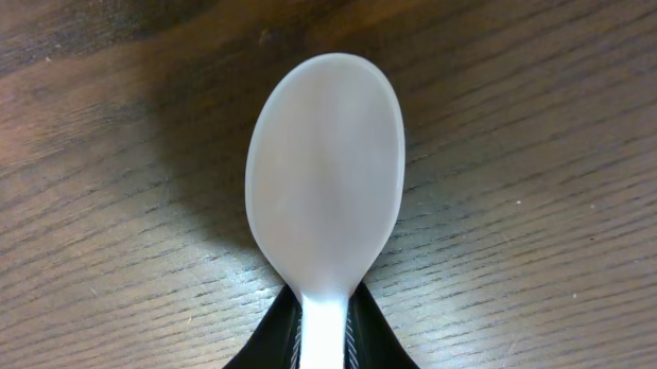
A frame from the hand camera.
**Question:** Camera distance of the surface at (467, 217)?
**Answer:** Depth: 3.4 in.

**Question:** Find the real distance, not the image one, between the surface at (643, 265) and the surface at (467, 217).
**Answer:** Close to 2.1 in.

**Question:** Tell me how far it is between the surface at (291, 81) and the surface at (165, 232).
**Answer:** It comes to 2.0 in.

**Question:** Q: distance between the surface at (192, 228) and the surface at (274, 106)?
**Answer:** They're about 1.5 in apart.

